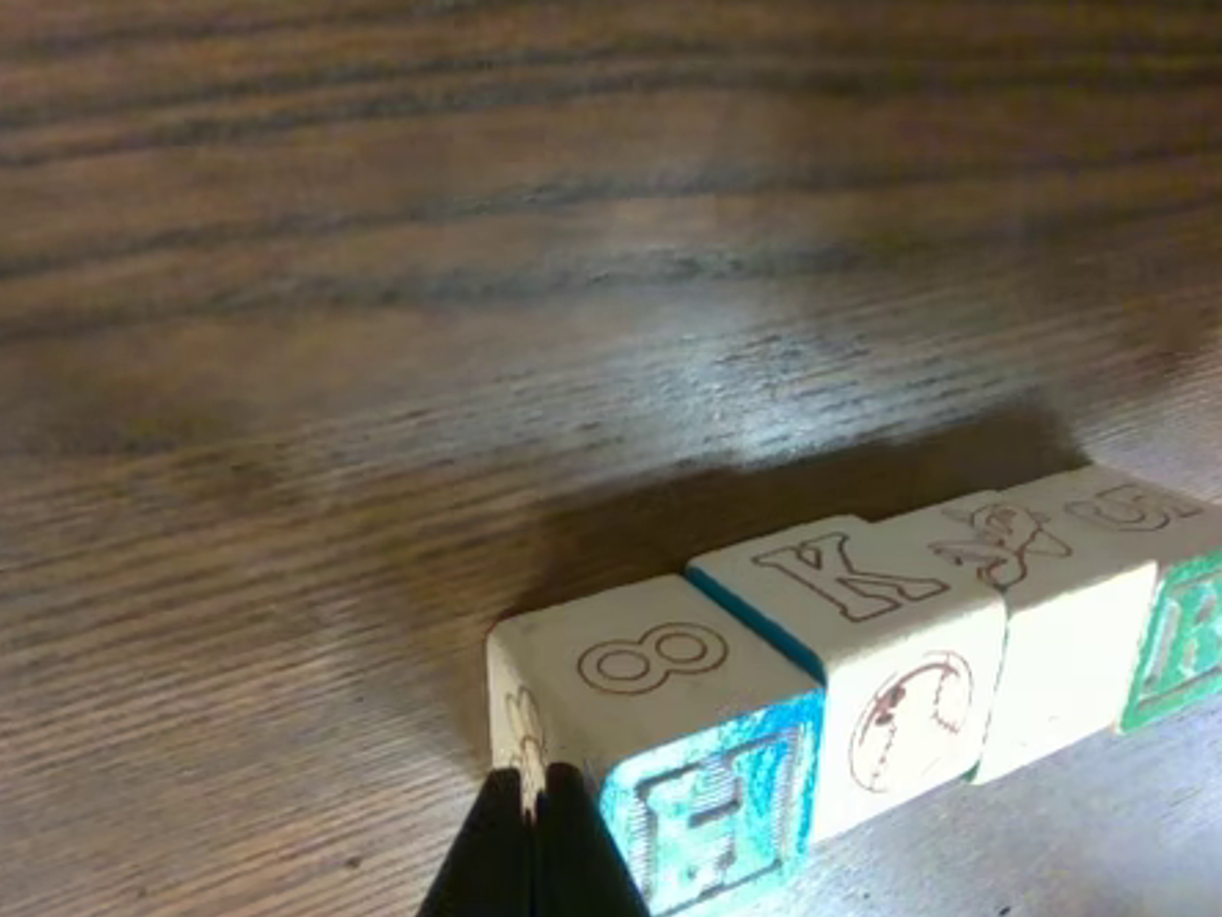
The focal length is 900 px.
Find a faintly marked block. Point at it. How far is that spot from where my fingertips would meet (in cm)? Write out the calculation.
Where the fingertips would meet: at (532, 815), depth ≈ 9.5 cm
Faintly marked block: at (645, 692), depth ≈ 10.1 cm
Ahead = object depth − fingertip depth = 10.1 − 9.5 = 0.6 cm
Right of the fingertips ≈ 1.3 cm
Down from the fingertips ≈ -1.2 cm
Distance = √(ahead² + right² + down²) = √(0.6² + 1.3² + (-1.2)²) = 1.9 cm
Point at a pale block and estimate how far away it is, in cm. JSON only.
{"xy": [1129, 521], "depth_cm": 13.7}
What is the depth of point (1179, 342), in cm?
16.1
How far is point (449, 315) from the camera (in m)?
0.100
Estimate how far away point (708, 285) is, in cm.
11.3
